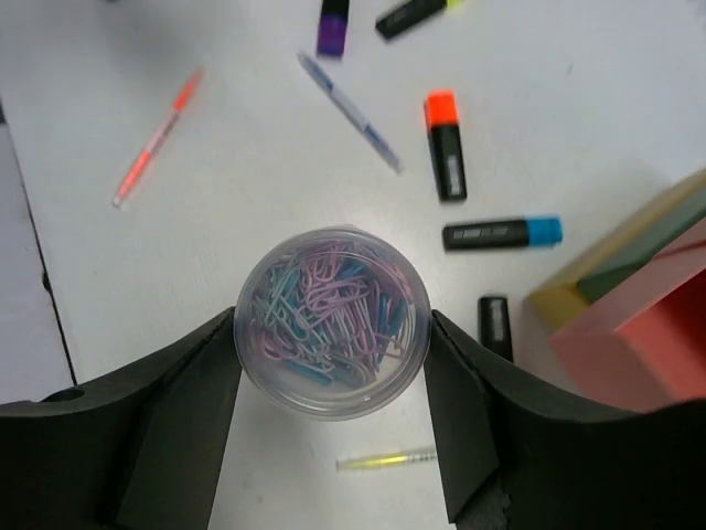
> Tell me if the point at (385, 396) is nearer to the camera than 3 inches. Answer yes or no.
no
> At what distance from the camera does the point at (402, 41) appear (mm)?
432 millimetres
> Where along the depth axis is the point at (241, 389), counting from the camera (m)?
0.354 metres
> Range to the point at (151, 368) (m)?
0.092 metres
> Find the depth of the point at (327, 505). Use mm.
341 millimetres
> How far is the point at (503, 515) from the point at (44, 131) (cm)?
46.9 centimetres
